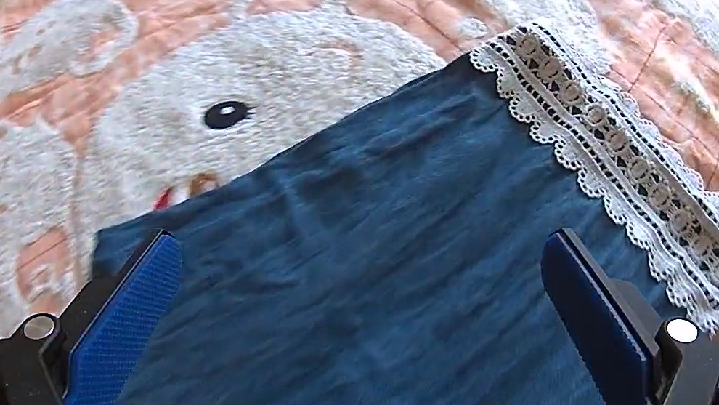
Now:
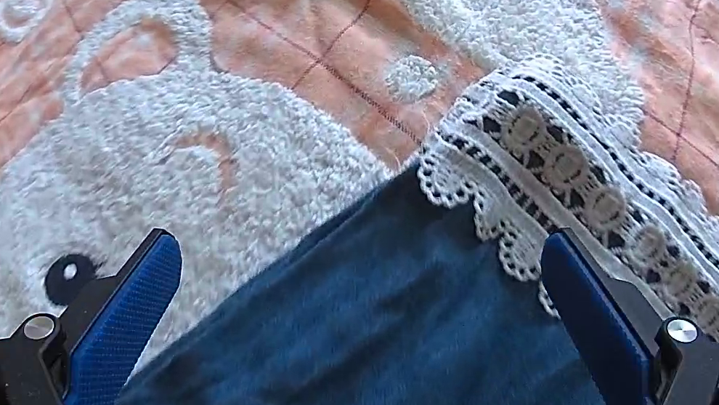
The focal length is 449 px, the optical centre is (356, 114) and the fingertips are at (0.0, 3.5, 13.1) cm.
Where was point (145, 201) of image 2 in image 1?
[296, 72]
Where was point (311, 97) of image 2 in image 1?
[411, 31]
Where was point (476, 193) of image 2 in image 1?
[499, 69]
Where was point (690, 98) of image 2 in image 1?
[646, 67]
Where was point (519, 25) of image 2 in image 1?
[540, 13]
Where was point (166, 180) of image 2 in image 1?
[312, 63]
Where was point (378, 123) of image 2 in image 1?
[449, 47]
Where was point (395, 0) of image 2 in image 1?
out of view
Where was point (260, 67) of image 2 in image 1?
[380, 14]
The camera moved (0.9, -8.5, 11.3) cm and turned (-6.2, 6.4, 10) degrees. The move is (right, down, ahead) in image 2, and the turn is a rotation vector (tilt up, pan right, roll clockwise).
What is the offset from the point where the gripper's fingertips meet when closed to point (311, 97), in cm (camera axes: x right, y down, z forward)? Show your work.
In image 1: (411, 31)
Lens distortion: small
With the camera's turn undone = (411, 31) rotated by (6.2, -6.4, -10) degrees = (342, -24)
Parallax in y = -24 - 97 = -121 px
Pixels from centre = -24 - 114 = -138 px
Depth = (focal length · move down - pixels from centre · move ahead) / parallax = (449 · (-8.5) - (-138) · 11.3) / (-121) = (-3816.5 - (-1559.4)) / (-121) = -2257.1 / (-121) = 18.7 cm
Right of the camera = (x - centre x) · depth / focal length = (311 - 356) · 18.7 / 449 = -1.9 cm
Down from the camera = (y - centre y) · depth / focal length = (97 - 114) · 18.7 / 449 = -0.7 cm
Offset = (right, down, depth) - fingertips = (-1.9, -0.7, 18.7) - (0.0, 3.5, 13.1) = (-1.9, -4.2, 5.6) cm
Would the fingertips close on that exact spot? no
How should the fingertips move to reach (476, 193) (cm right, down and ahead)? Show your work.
In image 1: (499, 69)
Lens distortion: small
With the camera's turn undone = (499, 69) rotated by (6.2, -6.4, -10) degrees = (434, 2)
Parallax in y = 2 - 193 = -191 px
Pixels from centre = 2 - 114 = -112 px
Depth = (focal length · move down - pixels from centre · move ahead) / parallax = (449 · (-8.5) - (-112) · 11.3) / (-191) = (-3816.5 - (-1265.6)) / (-191) = -2550.9 / (-191) = 13.4 cm
Right of the camera = (x - centre x) · depth / focal length = (476 - 356) · 13.4 / 449 = 3.6 cm
Down from the camera = (y - centre y) · depth / focal length = (193 - 114) · 13.4 / 449 = 2.4 cm
Offset = (right, down, depth) - fingertips = (3.6, 2.4, 13.4) - (0.0, 3.5, 13.1) = (3.6, -1.1, 0.3) cm
Would the fingertips close on that exact spot? maybe
